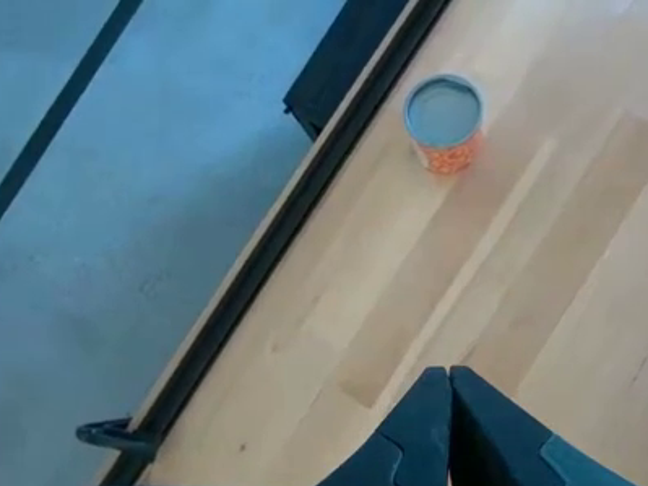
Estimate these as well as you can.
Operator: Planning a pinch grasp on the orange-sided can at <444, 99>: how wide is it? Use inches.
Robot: 2.4
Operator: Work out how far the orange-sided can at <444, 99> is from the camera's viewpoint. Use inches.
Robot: 17.0
